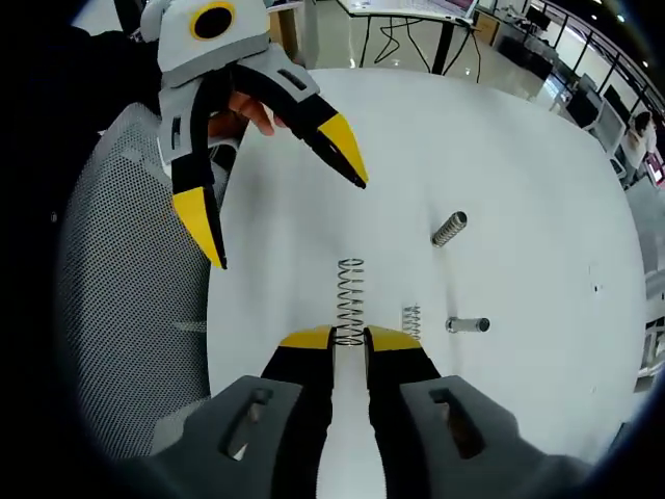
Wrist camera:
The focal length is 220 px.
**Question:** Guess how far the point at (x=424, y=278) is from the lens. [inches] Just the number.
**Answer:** 8.1

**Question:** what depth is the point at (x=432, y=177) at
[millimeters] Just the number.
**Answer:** 256

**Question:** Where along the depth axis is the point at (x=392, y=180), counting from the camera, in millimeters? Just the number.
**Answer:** 254

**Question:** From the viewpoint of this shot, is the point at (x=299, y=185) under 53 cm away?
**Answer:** yep

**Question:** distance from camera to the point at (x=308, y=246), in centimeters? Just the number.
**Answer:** 22.3

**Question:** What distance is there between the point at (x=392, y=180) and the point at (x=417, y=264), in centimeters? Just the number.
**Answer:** 10.6

